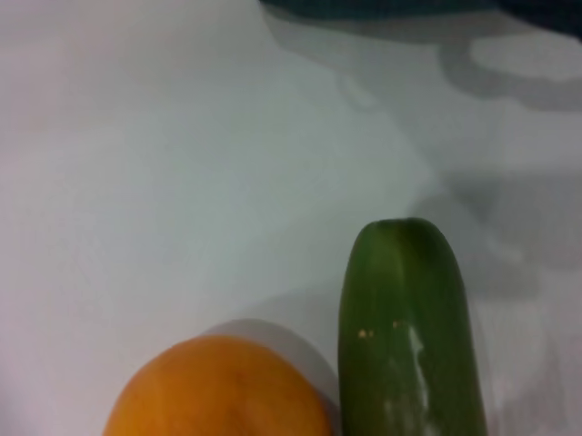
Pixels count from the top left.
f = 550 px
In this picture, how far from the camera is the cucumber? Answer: 174 millimeters
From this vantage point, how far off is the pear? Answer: I don't see a pear.
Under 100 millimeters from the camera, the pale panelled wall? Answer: There isn't a pale panelled wall in this view.
